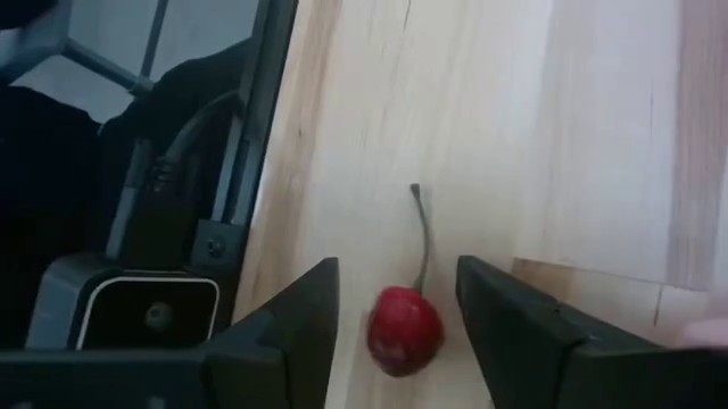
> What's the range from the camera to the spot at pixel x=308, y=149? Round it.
12 centimetres
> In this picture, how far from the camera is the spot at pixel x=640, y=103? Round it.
9 centimetres
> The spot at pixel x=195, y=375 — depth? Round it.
4 centimetres
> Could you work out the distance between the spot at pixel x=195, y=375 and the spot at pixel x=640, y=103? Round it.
10 centimetres
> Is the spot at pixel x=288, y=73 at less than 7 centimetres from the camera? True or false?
false
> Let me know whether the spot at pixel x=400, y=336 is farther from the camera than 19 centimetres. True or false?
false
